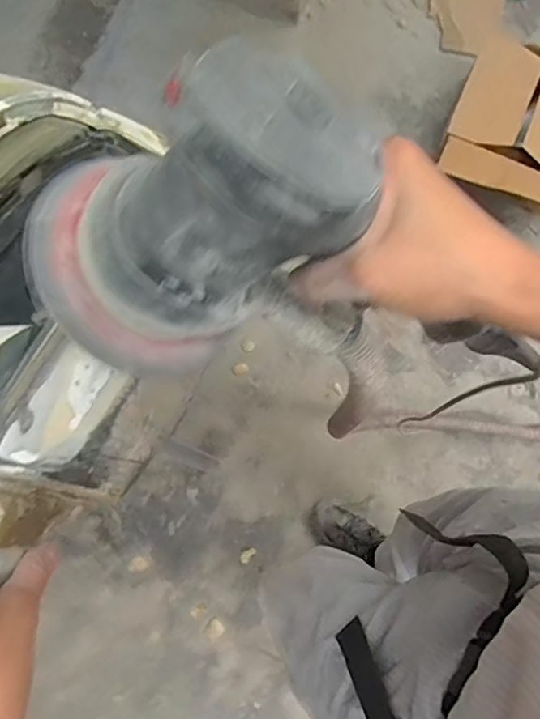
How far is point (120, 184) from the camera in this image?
0.306 metres

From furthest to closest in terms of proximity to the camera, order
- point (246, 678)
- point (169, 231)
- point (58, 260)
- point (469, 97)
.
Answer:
point (469, 97) → point (246, 678) → point (58, 260) → point (169, 231)

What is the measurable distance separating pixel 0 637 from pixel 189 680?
3.827 feet

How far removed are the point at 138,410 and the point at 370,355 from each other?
183 millimetres

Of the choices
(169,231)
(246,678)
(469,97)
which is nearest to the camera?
(169,231)

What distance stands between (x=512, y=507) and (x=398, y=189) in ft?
1.405

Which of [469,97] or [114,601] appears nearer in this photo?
[114,601]

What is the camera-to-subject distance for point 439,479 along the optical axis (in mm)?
1381

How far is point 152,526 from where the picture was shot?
135.2 centimetres

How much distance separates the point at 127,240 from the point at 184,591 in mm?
1199

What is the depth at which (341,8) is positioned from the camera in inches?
65.97

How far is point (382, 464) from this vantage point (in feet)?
4.486

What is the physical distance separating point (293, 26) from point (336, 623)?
1.670 metres

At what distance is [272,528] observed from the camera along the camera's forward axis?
1320 millimetres

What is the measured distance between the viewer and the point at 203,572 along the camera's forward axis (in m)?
1.324

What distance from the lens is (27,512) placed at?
320 millimetres

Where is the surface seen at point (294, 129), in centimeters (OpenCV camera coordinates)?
(1.0, -8.9, 21.6)

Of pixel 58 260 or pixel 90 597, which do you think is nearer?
pixel 58 260

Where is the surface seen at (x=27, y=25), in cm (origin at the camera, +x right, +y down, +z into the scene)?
(-72.0, -99.4, 166.6)

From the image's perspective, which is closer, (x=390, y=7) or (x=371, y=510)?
(x=371, y=510)

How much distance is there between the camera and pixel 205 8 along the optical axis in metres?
1.649

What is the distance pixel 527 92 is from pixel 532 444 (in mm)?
895

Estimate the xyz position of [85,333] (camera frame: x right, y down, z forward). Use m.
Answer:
(-0.108, -0.015, 0.327)
